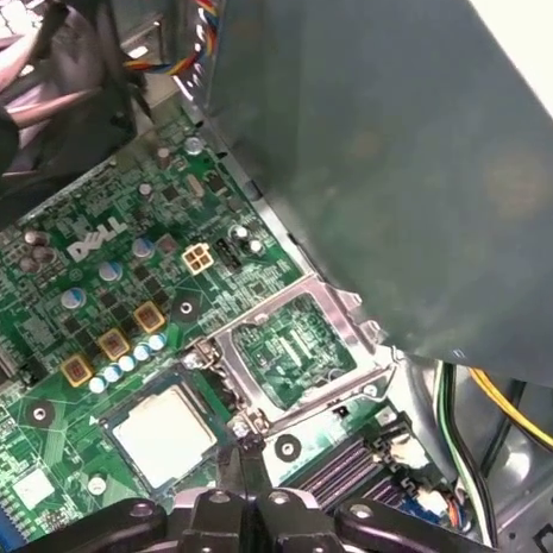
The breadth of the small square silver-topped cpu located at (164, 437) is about 33 mm.
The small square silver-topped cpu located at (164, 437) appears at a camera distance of 194 mm.
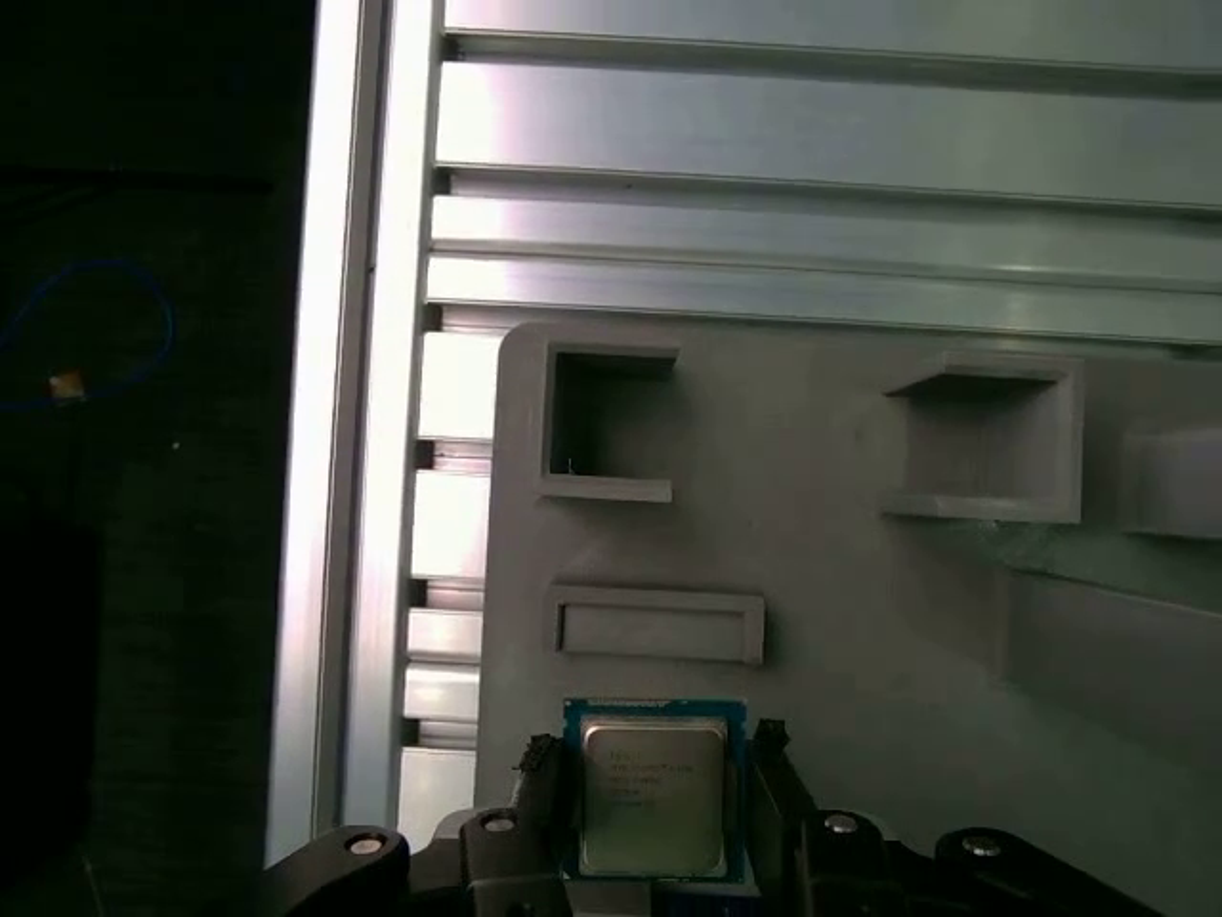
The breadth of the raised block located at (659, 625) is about 19 mm.
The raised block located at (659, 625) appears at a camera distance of 202 mm.
